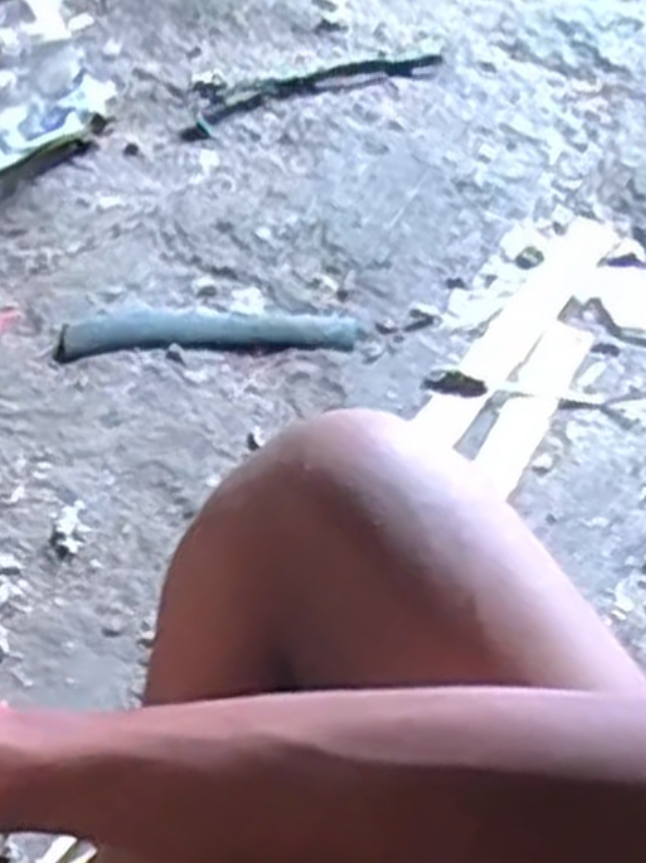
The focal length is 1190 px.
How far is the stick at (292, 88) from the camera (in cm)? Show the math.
Edge pixels: (181, 131), (440, 54)
Physical size ≈ 23.0 cm
Apparent size = sqrt((440 - 181)^2 + (131 - 54)^2) = 270 px
Distance = focal length * physical size / apparent size = 1190 * 23.0 / 270 = 101.4 cm
